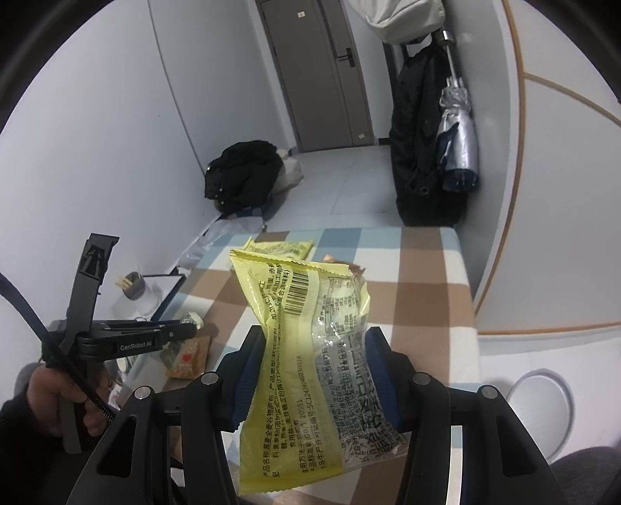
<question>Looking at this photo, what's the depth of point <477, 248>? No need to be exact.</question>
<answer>about 39 centimetres</answer>
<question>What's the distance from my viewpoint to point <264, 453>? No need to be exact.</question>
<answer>about 8 centimetres</answer>
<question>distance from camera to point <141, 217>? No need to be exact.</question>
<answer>about 90 centimetres</answer>
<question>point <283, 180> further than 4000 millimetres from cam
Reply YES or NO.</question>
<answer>NO</answer>
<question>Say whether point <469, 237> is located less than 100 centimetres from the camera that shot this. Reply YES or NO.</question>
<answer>YES</answer>
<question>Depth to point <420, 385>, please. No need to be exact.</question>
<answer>about 7 centimetres</answer>
